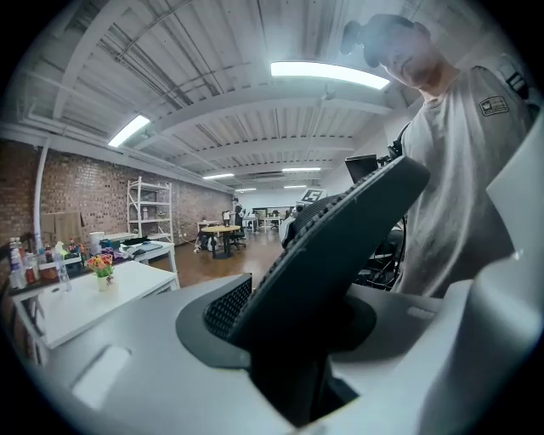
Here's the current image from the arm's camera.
Which is nearer to the camera, would you say: point (168, 218) or point (254, 174)?
Answer: point (168, 218)
Next: depth of point (191, 245) minus depth of point (244, 267). (Unit: feet) Digits only.
Answer: 4.5
Can you estimate how far point (244, 267) is from point (191, 245)? (Unit: feet) Digits only.
Answer: 8.3
Quick sanity check: point (271, 136) more than 19ft out from the camera? Write 1 for yes and 0 for no.
Answer: 0
How far off is point (245, 166) from whoever took this picture? (Unit: feet) Digits only.
Answer: 14.9
